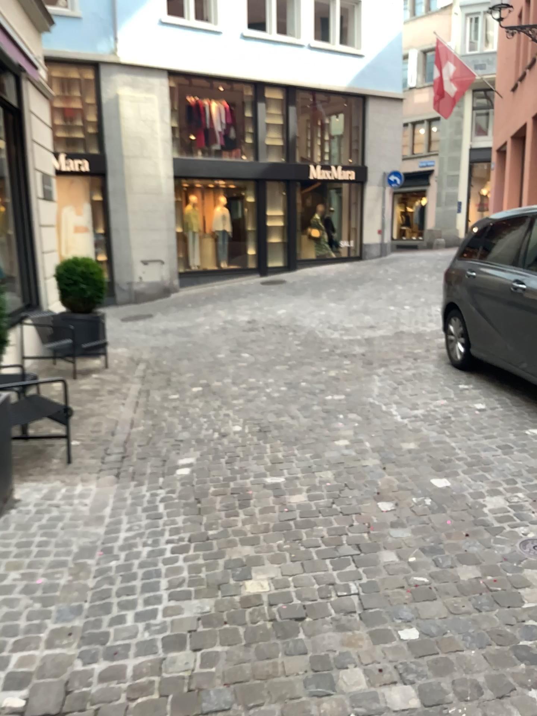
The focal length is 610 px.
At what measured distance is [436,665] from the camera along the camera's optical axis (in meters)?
2.00

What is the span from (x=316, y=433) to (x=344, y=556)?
1.71 meters

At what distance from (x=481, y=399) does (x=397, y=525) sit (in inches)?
87.3

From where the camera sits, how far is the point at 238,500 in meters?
3.36

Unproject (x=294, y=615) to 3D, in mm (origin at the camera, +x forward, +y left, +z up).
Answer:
(2293, -100, -1005)

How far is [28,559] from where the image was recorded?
285 centimetres

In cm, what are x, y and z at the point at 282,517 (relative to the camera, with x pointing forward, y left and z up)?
(311, -8, -86)

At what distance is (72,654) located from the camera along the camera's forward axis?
218 cm

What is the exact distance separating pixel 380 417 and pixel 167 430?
1.63 metres

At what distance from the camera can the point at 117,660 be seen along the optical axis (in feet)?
7.00

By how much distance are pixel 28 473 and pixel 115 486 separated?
2.25 ft

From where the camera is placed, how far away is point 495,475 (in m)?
3.41

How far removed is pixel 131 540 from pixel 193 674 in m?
1.05

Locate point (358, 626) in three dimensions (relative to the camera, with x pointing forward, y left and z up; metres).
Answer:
(2.20, -0.33, -1.01)

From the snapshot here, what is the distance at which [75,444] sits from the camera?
4.49 metres

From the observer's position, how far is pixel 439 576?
2.47 m

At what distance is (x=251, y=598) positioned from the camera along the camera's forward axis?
7.94 ft
